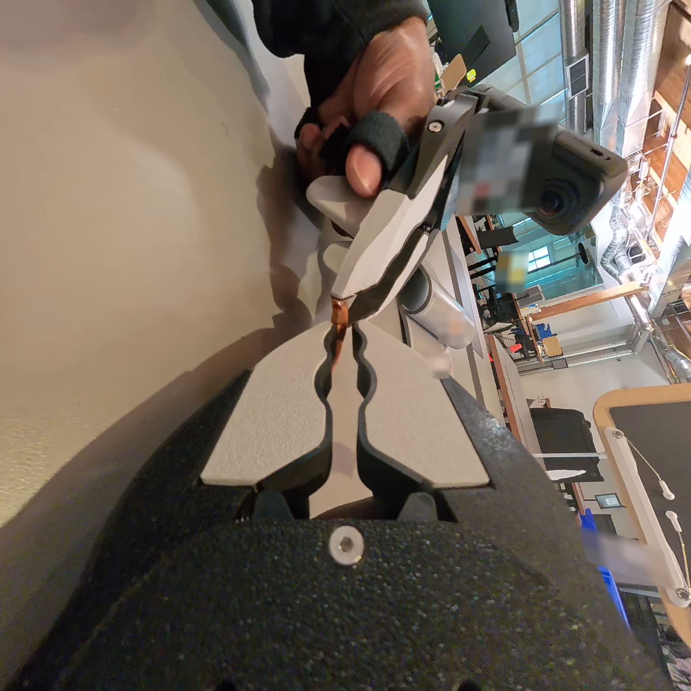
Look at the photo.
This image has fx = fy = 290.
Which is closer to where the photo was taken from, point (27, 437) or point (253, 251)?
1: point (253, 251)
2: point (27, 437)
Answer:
2
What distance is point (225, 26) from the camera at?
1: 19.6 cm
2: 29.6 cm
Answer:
1
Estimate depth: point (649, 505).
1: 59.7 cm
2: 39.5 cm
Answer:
2
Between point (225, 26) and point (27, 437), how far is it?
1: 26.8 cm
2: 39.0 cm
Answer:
1
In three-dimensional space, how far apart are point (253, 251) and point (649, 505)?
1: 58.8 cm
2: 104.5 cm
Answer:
1
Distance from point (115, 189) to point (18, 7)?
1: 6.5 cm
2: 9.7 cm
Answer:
1
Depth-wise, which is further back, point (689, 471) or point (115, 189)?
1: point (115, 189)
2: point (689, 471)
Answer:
2
